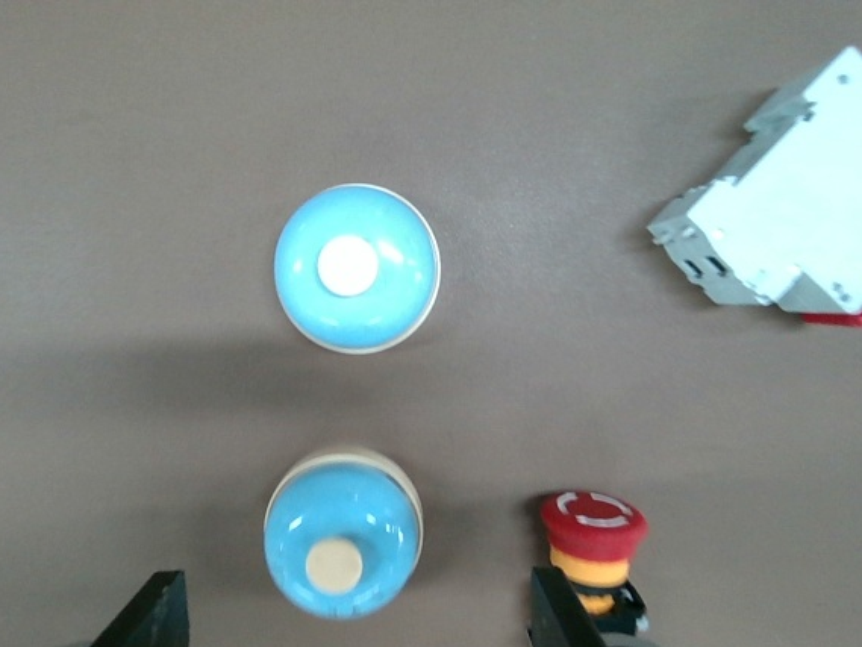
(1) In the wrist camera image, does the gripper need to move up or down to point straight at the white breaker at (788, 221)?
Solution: up
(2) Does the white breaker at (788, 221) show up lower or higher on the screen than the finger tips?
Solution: higher
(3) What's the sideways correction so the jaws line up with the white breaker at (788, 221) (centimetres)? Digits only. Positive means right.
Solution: 14.0
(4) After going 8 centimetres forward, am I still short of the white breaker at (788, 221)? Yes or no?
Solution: no
